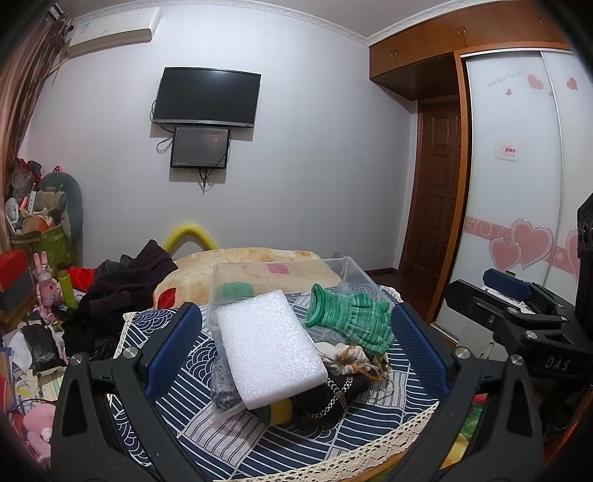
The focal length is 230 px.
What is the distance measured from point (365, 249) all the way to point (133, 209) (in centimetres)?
211.7

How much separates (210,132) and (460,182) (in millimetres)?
1643

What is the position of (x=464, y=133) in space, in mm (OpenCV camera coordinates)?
(1041, -662, 1019)

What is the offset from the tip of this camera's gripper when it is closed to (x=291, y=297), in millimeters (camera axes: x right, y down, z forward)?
(-11, 74, 293)

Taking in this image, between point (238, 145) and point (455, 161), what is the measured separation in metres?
1.905

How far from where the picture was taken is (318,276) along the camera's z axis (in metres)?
0.436

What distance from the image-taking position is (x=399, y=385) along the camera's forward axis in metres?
0.243

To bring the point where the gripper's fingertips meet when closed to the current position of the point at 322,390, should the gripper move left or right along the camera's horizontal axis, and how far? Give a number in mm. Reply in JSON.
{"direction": "right", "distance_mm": 25}

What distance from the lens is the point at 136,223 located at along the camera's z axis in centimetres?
133.8

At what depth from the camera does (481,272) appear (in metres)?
1.022

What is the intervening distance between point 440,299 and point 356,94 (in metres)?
1.846

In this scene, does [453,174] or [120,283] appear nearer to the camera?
[120,283]

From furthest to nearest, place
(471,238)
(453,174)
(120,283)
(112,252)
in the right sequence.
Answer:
(453,174)
(112,252)
(471,238)
(120,283)

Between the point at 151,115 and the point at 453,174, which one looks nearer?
the point at 151,115

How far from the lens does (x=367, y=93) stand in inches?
70.10

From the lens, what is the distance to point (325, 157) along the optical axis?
1.801 m

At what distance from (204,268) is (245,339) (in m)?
0.595

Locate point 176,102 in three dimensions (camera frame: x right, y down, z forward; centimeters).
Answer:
(-81.3, -92.7, 117.9)

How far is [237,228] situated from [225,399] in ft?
5.100

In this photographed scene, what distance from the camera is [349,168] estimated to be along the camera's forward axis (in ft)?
6.282

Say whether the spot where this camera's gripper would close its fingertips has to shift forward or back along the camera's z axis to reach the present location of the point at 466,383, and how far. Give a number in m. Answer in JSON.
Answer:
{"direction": "back", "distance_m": 0.083}

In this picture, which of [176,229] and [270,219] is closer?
[176,229]

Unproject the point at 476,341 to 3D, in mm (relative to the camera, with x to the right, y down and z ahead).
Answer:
(775, 441, 684)

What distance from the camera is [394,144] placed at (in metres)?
2.055

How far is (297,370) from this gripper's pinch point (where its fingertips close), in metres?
0.087

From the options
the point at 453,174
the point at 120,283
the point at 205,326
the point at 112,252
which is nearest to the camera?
the point at 205,326

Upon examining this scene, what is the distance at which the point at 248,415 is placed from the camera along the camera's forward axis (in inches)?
7.76
